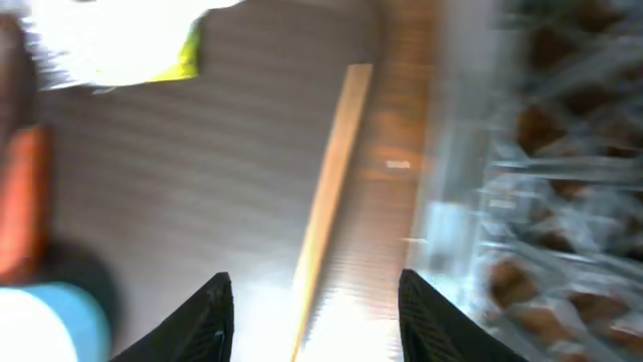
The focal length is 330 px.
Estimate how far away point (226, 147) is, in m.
0.263
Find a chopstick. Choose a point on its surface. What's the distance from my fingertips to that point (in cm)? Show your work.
Where the fingertips would meet: pixel (317, 299), depth ≈ 9.5 cm
Chopstick: pixel (327, 201), depth ≈ 25.4 cm
Forward = object depth − fingertip depth = 25.4 − 9.5 = 15.9 cm
Right of the fingertips ≈ 0.7 cm
Down from the fingertips ≈ -1.8 cm
Total distance = √(forward² + right² + down²) = √(15.9² + 0.7² + (-1.8)²) = 16.0 cm
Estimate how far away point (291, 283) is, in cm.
25.8
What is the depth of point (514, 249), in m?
0.225
